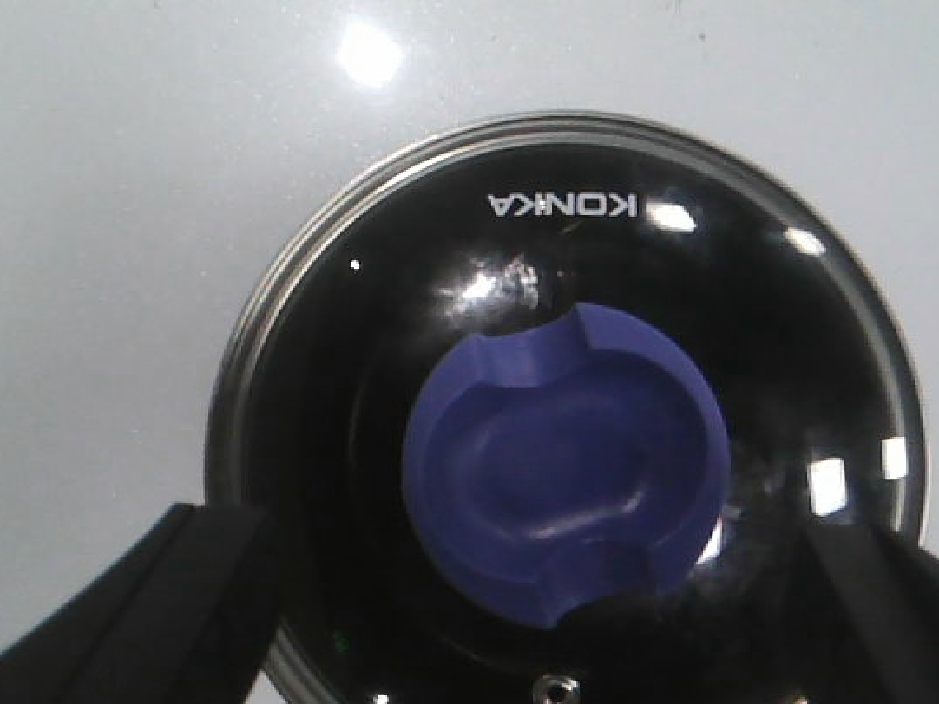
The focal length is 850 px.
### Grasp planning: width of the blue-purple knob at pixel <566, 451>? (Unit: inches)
approximately 2.4in

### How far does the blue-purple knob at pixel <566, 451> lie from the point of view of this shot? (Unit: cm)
approximately 16.2cm

